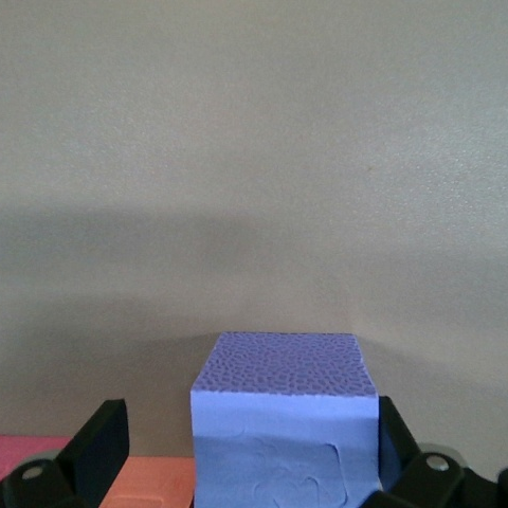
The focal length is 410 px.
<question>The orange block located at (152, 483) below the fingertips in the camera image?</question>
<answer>Yes.</answer>
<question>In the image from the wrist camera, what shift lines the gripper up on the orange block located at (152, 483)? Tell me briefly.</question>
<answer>Shift it 4.5 centimeters left and 4.6 centimeters down.</answer>
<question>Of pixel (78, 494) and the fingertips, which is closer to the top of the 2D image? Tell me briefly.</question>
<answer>The fingertips are closer to the top edge than pixel (78, 494).</answer>
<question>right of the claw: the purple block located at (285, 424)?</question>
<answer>Yes</answer>
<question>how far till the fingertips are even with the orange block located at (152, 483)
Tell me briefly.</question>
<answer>1.6 centimeters more.</answer>
